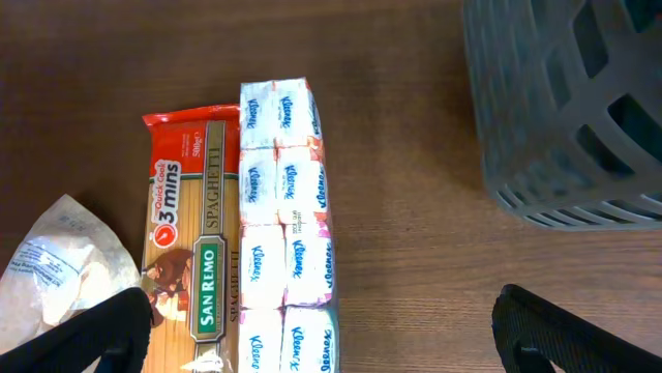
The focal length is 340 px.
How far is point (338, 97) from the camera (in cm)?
32.2
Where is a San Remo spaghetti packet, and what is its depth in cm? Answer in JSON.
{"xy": [191, 228], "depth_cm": 26.9}
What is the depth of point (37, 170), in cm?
34.1
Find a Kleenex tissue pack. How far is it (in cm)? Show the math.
Pixel: (288, 320)
Edge pixels: (242, 225), (330, 225)
Apparent size = 330 - 242 = 88 px
Actual size ≈ 5.9 cm
Depth = focal length * actual size / apparent size = 340 * 5.9 / 88 = 22.8 cm
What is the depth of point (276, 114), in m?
0.242
